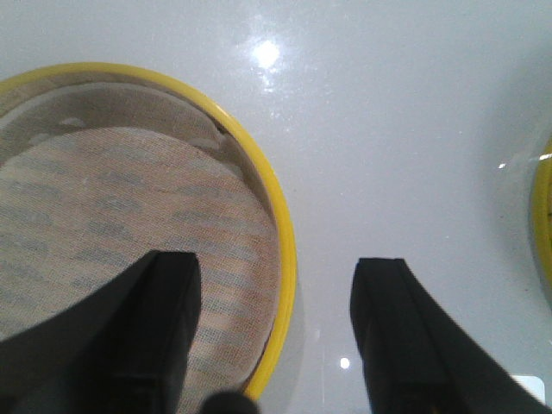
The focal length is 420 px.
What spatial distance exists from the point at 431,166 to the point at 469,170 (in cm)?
2.4

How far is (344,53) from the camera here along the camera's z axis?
0.297 metres

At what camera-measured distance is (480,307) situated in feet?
0.859

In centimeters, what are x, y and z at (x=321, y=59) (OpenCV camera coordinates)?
(3.1, -9.0, 29.7)

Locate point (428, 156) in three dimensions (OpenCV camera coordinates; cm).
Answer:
(10.0, -2.1, 28.0)

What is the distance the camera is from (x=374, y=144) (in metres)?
0.284

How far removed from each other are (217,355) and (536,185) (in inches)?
8.77

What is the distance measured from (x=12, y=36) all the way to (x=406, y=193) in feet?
0.996

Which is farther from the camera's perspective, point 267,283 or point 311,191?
point 311,191

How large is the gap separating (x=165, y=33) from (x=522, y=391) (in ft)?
0.998

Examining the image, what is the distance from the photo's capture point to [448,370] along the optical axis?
73 mm

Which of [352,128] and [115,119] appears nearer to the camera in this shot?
[115,119]

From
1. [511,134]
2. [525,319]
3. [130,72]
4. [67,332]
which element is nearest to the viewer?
[67,332]

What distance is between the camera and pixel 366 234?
0.896 ft

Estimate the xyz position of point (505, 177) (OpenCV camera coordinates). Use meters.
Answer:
(0.148, -0.007, 0.275)

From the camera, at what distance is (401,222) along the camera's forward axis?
0.273 m

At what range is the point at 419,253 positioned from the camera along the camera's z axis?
26.9 cm

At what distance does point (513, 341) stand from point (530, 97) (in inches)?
6.19

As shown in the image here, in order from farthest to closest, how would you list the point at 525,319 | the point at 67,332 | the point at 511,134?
the point at 511,134 > the point at 525,319 > the point at 67,332

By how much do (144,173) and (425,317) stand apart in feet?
0.681

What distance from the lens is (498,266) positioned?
26.6 cm

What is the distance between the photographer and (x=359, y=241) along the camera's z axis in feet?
0.894

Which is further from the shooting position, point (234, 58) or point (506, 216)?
point (234, 58)
